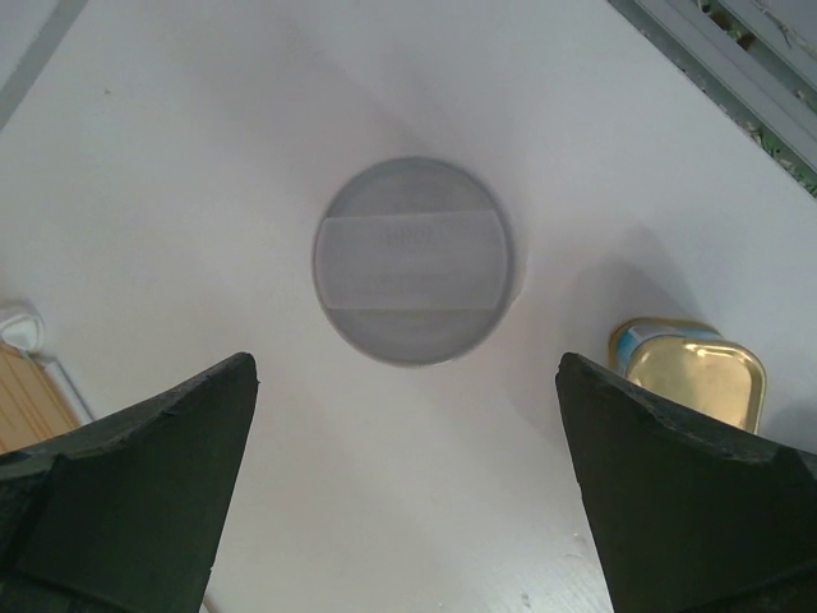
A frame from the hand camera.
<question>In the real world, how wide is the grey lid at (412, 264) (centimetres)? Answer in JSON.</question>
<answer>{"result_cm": 6.2}</answer>
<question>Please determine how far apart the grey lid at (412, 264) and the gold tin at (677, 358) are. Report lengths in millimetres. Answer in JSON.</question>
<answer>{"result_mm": 121}</answer>
